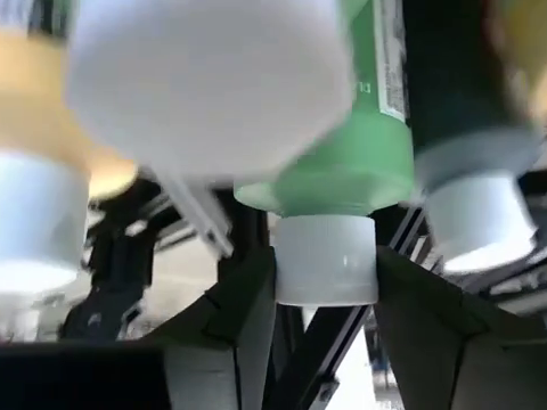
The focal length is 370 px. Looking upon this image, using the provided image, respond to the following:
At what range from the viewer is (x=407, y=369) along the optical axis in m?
0.079

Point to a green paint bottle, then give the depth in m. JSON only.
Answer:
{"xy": [353, 148], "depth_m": 0.081}

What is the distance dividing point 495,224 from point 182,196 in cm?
21.7

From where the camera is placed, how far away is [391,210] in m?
0.196

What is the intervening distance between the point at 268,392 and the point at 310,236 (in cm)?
16.1

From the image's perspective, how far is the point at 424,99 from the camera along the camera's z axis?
0.102m

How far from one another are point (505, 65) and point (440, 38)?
19 mm

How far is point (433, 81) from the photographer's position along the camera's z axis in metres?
0.101

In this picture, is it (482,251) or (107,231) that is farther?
(107,231)

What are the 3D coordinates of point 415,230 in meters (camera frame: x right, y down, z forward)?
(0.078, 0.014, 0.200)

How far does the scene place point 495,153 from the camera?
0.097 meters

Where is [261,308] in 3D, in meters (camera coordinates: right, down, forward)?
(-0.002, 0.022, 0.080)

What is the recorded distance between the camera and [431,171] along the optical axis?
0.342 ft

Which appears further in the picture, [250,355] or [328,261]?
[328,261]

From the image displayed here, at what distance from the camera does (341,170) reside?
81 mm

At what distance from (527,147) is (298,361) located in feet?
0.538

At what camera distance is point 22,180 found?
3.07 inches

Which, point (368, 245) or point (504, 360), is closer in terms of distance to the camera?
point (504, 360)
